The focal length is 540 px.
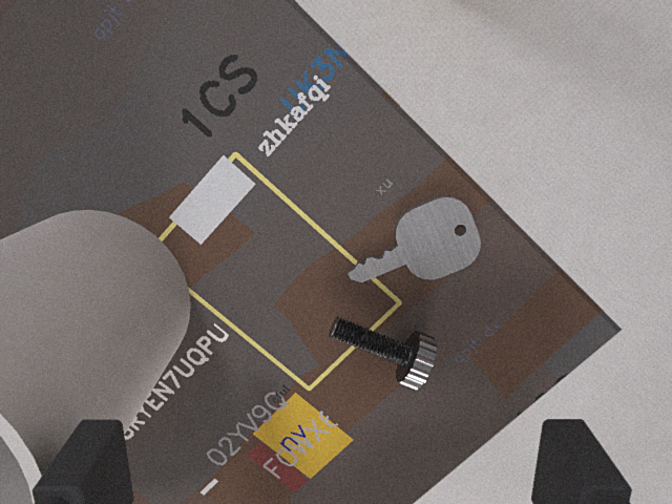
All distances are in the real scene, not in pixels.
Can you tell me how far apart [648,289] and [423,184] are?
3.845ft

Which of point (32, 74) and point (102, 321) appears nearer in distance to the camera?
point (102, 321)

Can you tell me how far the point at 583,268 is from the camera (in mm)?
1145

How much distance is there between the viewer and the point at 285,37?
0.167 metres

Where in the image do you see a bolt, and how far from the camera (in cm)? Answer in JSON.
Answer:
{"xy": [405, 355], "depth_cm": 18.4}

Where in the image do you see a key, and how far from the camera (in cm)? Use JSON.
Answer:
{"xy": [426, 242], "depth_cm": 18.2}

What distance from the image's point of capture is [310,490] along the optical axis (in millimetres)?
216

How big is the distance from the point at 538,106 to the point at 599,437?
77.8 cm

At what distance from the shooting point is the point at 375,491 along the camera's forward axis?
0.708 ft

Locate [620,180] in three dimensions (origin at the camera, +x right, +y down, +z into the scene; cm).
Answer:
(57.1, -14.5, 109.1)

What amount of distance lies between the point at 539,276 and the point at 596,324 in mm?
29

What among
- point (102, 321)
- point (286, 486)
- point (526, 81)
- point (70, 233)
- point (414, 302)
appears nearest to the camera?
point (102, 321)

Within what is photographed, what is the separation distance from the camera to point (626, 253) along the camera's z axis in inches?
44.70

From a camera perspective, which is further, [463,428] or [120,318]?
[463,428]

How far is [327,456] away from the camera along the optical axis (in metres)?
0.211

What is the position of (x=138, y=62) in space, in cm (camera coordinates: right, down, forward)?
(-6.2, -5.9, 16.9)

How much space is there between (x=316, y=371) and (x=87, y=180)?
0.103m

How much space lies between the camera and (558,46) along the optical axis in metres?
1.019

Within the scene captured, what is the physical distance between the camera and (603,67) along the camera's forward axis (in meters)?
1.029
